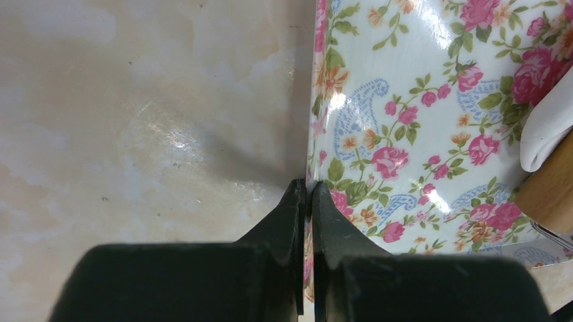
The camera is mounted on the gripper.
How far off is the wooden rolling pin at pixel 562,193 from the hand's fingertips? 5.3 inches.
